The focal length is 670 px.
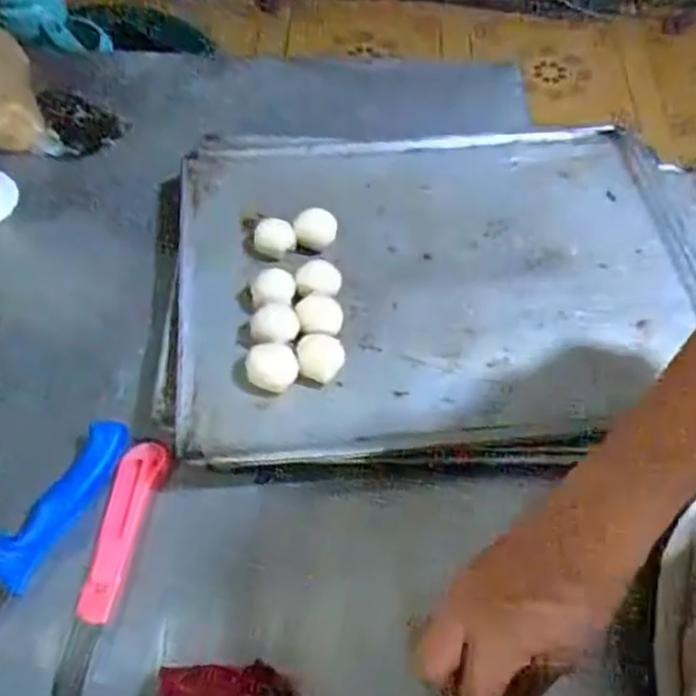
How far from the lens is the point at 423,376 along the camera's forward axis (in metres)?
0.540

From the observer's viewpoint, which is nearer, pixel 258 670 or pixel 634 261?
pixel 258 670

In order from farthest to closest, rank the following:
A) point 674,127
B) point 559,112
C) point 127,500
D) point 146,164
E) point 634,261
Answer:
point 559,112 > point 674,127 > point 146,164 > point 634,261 > point 127,500

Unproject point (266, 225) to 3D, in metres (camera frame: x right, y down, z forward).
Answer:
(-0.071, -0.107, 0.579)

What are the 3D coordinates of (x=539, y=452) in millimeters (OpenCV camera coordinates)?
(149, 81, 518)

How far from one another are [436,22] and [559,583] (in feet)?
7.268

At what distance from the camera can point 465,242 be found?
617 millimetres

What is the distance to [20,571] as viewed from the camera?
476 millimetres

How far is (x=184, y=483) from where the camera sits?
0.518 metres

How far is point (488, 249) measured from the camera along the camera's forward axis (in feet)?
2.015

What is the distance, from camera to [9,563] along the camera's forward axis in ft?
1.564

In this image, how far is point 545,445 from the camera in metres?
0.517

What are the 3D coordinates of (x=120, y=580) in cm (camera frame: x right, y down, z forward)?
(-16.1, 16.5, 47.1)

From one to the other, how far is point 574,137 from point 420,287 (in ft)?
0.813

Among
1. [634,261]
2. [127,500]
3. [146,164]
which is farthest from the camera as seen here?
[146,164]

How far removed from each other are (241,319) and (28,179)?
324 mm

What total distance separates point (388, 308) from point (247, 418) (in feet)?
0.512

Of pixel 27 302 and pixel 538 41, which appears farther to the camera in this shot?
pixel 538 41

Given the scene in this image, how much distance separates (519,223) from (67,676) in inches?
20.41

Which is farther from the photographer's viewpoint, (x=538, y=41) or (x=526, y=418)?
(x=538, y=41)

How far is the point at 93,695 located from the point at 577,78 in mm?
2141

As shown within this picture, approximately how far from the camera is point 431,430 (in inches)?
19.99

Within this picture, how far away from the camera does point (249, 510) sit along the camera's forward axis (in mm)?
527
